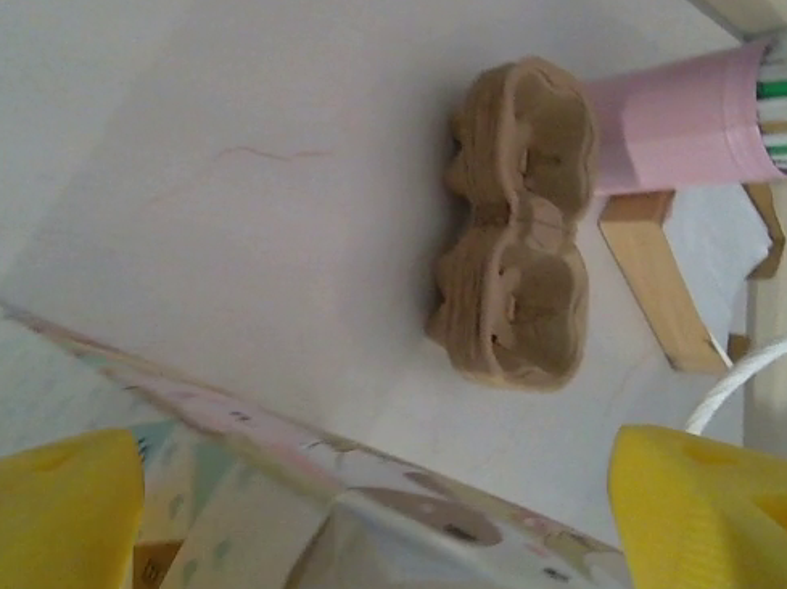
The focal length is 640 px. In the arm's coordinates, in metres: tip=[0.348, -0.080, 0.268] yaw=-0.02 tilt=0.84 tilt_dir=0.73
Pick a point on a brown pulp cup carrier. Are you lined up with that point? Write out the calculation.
Brown pulp cup carrier: at (509, 321)
Going straight down, the gripper lands at: (29, 340)
Gap right in the picture ≈ 0.298 m
Gap up in the picture ≈ -0.004 m
Picture right, in the arm's axes = (cos(yaw), sin(yaw)) = (cos(-0.02), sin(-0.02)) = (1.000, -0.020)
Picture up, in the arm's axes = (-sin(yaw), cos(yaw)) = (0.020, 1.000)
Move = gap right × picture right + gap up × picture up = 0.298 × (1.000, -0.020) + (-0.004) × (0.020, 1.000) = (0.298, -0.010) m
Goal = tip + move = (0.348, -0.080) + (0.298, -0.010) = (0.646, -0.090) m
Distance to move = √(0.298² + (-0.010)²) = 0.298 m
Lined up (within 0.02 m)? 0.298 ≥ 0.02, so no
